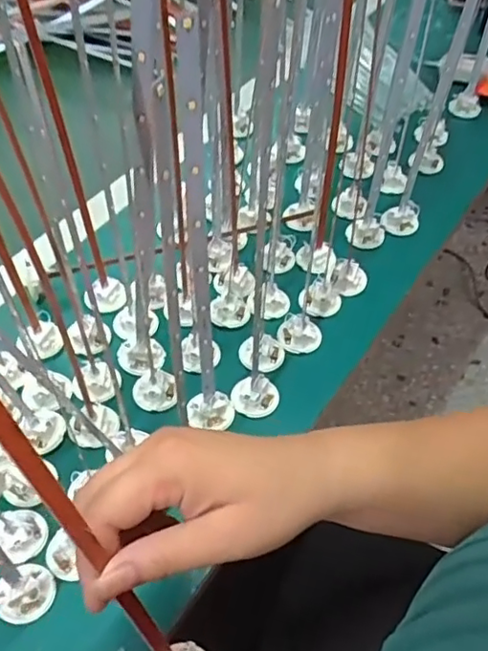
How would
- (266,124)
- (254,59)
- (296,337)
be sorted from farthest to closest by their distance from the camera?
(266,124) → (254,59) → (296,337)

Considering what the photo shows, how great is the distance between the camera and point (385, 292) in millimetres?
587

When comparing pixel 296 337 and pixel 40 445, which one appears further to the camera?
pixel 296 337

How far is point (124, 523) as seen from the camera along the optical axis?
9.84 inches

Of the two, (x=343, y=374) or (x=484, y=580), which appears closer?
(x=484, y=580)

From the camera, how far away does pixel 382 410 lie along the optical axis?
1.351 m

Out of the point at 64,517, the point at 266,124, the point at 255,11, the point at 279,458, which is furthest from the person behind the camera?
the point at 266,124

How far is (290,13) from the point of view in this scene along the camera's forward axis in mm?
595

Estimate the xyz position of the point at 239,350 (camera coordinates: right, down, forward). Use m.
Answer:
(-0.003, 0.024, 0.520)

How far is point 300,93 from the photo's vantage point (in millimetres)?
696

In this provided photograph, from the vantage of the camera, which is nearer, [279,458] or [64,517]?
[64,517]

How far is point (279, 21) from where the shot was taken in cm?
61.1

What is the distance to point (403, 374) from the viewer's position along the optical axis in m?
1.425

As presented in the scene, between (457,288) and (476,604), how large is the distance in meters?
1.461

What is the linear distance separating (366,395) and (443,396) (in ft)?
0.634

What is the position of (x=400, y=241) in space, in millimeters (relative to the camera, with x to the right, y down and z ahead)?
(162, -83, 633)

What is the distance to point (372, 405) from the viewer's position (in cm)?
134.4

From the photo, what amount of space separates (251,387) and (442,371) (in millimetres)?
1080

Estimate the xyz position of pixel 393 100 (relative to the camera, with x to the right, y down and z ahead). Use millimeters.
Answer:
(173, -252, 730)

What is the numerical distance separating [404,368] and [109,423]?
1.093 m

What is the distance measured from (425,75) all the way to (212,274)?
1.411ft

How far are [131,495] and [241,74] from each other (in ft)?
1.831

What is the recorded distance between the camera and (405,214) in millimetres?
629
